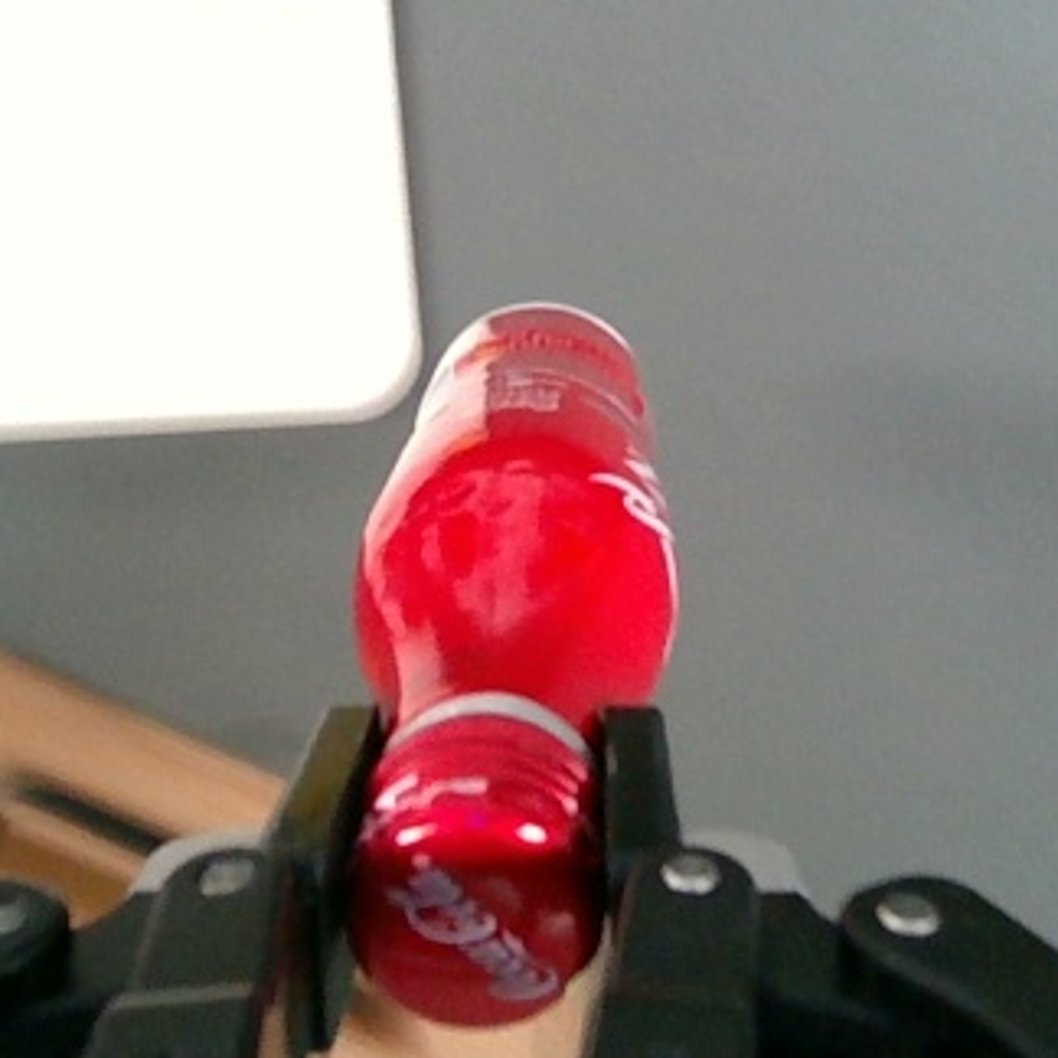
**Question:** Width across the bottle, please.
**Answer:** 1.6in

